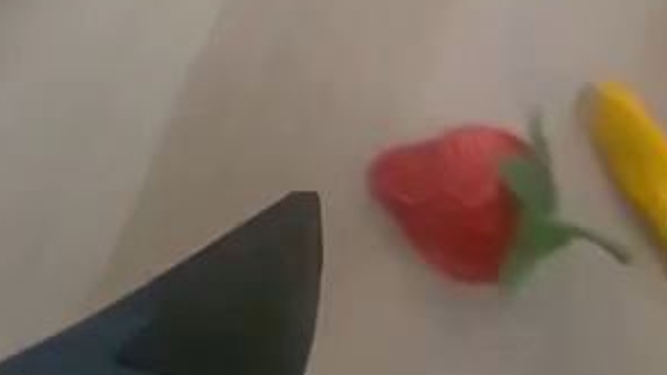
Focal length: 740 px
Q: What's the range from the camera to point column 506, row 251 in centimetres? A rough figure will do.
A: 15 cm
Q: What's the range from the camera to point column 388, row 1 in centimetres? A rough figure will do.
A: 16 cm
Q: What's the range from the camera to point column 556, row 48 in centimetres? A rough figure will do.
A: 17 cm
Q: What's the range from the camera to point column 474, row 112 in centimetres? A rough figure will do.
A: 16 cm
